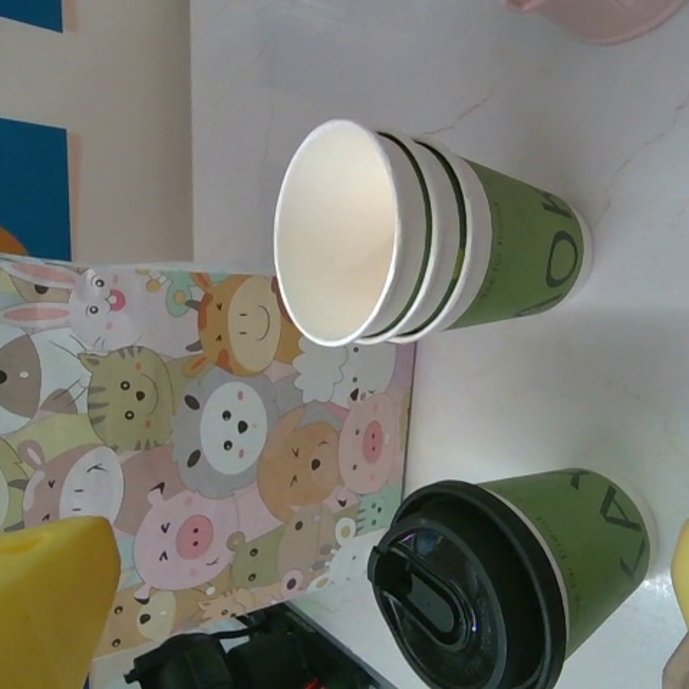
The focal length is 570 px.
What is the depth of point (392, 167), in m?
0.19
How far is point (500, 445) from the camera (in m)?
0.34
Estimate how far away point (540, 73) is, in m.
0.31
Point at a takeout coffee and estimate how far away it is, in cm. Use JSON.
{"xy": [513, 589], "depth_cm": 19.5}
